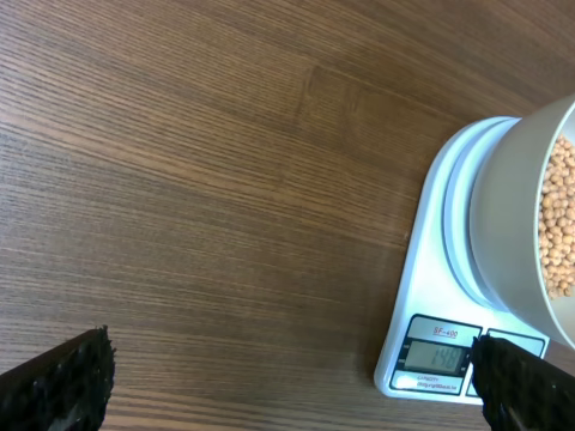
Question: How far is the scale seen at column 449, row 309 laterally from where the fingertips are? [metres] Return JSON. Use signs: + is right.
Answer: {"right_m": 0.102}

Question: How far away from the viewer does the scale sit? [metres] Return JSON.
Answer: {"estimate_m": 0.269}

